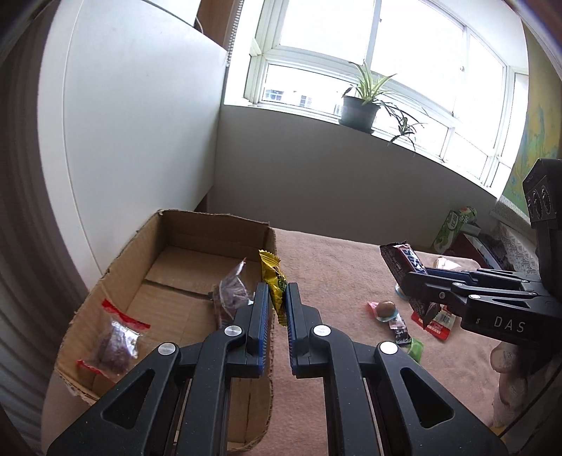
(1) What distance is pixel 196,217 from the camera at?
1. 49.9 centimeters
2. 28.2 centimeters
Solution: 2. 28.2 centimeters
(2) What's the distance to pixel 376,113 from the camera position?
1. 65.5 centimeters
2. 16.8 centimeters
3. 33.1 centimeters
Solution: 1. 65.5 centimeters
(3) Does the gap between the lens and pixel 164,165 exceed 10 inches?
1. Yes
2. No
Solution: 1. Yes
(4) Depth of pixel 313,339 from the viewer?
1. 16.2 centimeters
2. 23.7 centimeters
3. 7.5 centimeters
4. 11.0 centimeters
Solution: 3. 7.5 centimeters
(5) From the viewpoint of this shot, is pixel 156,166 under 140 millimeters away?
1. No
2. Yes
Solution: 1. No
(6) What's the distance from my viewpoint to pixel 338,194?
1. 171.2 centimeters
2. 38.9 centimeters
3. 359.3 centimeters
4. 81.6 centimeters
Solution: 4. 81.6 centimeters
